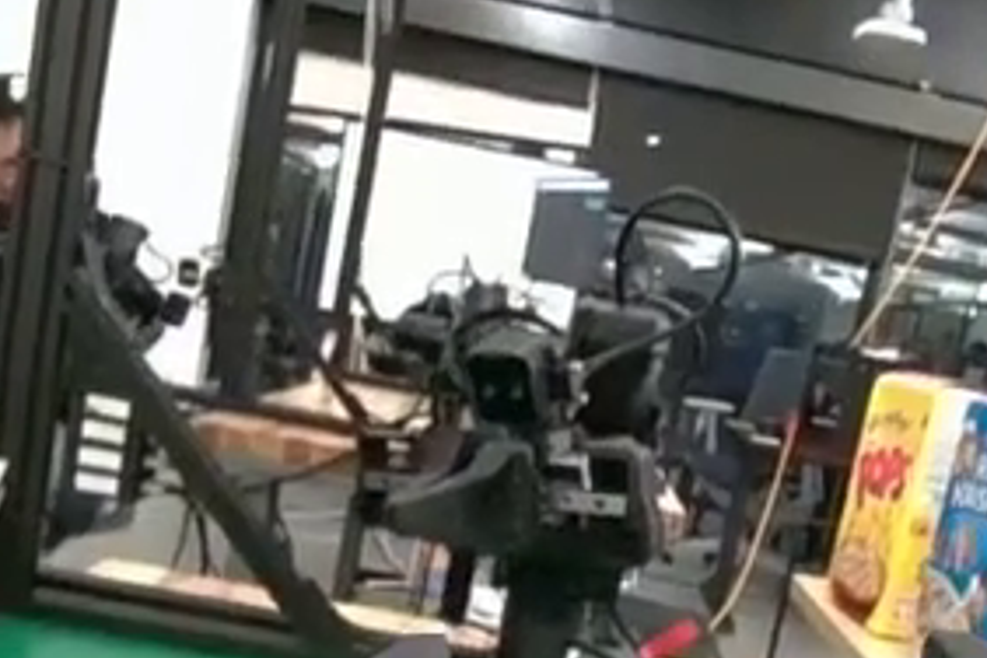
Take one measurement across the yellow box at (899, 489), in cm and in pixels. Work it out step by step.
True size ≈ 12.4 cm
Endpoints: (864, 624), (928, 381)
Size in pixels = √((928 - 864)² + (624 - 381)²) = 251 px
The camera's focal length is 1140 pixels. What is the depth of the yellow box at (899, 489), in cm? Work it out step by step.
Depth = focal length · true size / size in pixels = 1140 · 12.4 / 251 = 56.3 cm
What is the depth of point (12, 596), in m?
0.75
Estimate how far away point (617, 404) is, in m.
0.67
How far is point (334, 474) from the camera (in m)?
1.88
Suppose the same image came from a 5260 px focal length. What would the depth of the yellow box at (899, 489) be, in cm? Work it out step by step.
Depth = focal length · true size / size in pixels = 5260 · 12.4 / 251 = 259.9 cm
